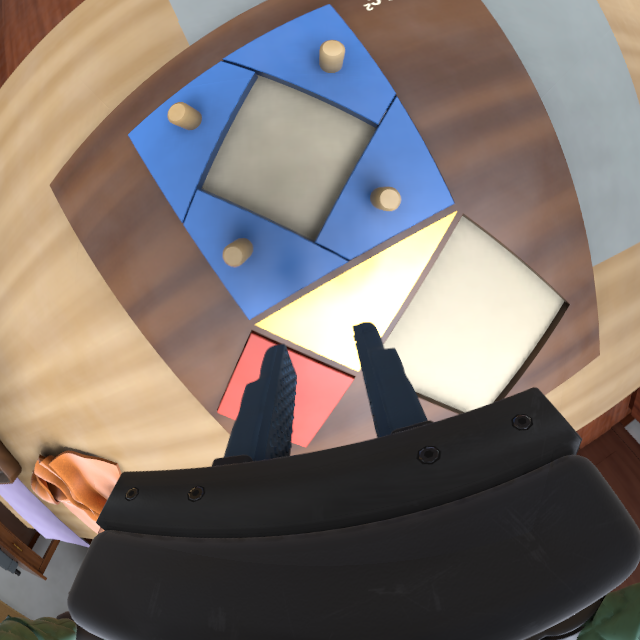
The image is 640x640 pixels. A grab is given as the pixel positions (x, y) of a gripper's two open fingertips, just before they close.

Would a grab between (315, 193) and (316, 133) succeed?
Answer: No

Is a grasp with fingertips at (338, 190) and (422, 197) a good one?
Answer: Yes

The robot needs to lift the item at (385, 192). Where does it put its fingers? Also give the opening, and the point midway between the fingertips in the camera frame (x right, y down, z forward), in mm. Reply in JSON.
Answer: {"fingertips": [[379, 228], [383, 168]], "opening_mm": 35, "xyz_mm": [34, -68, 164]}

